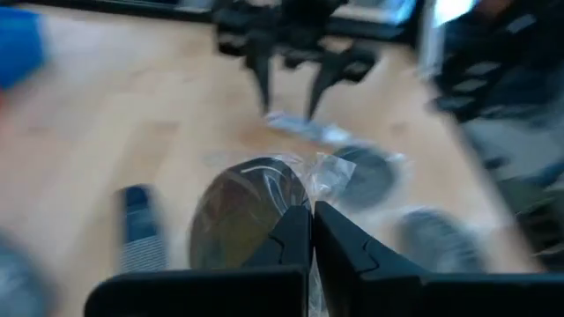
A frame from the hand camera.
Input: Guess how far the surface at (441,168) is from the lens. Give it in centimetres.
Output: About 33.8 centimetres
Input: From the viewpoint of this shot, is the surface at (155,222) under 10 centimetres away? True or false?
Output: False
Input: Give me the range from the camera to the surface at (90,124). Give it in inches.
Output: About 12.7 inches
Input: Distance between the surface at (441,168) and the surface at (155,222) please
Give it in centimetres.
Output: About 31.3 centimetres
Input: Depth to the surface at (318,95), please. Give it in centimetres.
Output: About 29.8 centimetres
